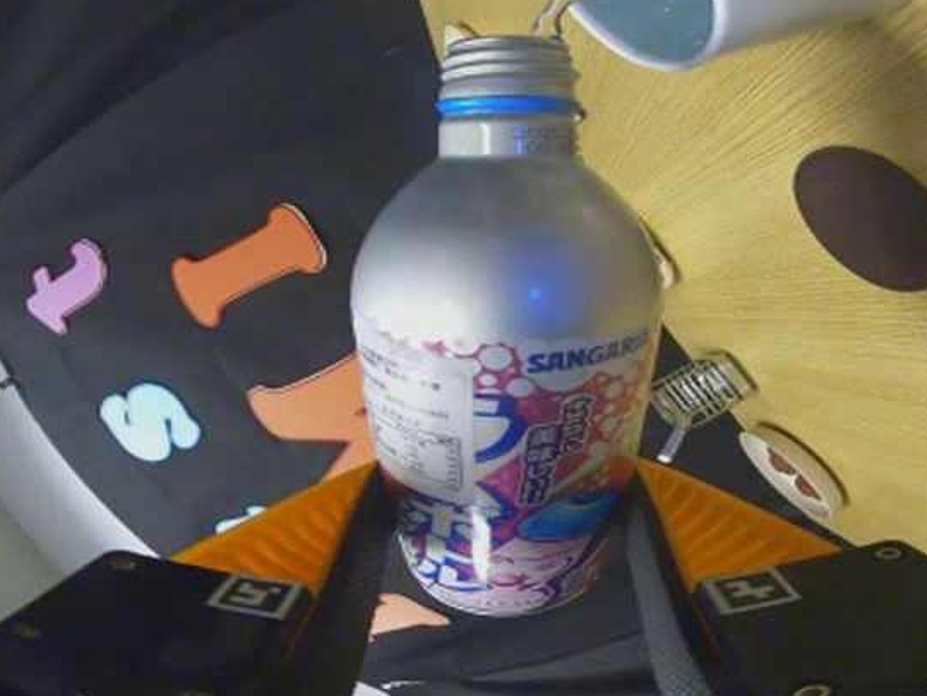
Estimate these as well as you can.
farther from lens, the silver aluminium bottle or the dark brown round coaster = the dark brown round coaster
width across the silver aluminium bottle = 58 mm
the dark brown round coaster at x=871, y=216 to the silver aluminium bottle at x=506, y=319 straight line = 178 mm
